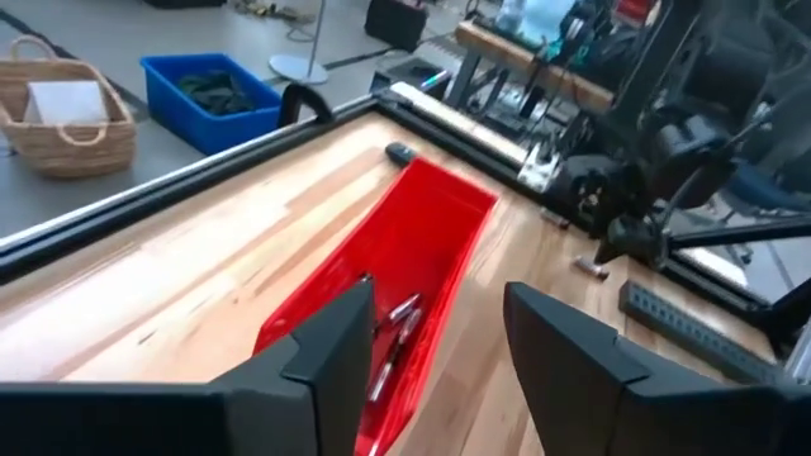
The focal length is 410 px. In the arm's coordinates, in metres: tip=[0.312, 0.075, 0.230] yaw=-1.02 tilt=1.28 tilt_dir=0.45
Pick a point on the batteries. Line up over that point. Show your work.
Batteries: pixel (402, 310)
Where the gripper would land: below the image
Error right in the image ≈ 0.054 m
Error up in the image ≈ 0.195 m
Image right, in the arm's axes = (cos(yaw), sin(yaw)) = (cos(-1.02), sin(-1.02)) = (0.523, -0.852)
Image up, in the arm's axes = (-sin(yaw), cos(yaw)) = (0.852, 0.523)
Move = error right * image right + error up * image up = 0.054 * (0.523, -0.852) + 0.195 * (0.852, 0.523) = (0.194, 0.056) m
Goal = tip + move = (0.312, 0.075) + (0.194, 0.056) = (0.506, 0.131) m
Distance to move = sqrt(0.194^2 + 0.056^2) = 0.202 m
Already lined up (within 0.02 m)? 0.202 >= 0.02, so no
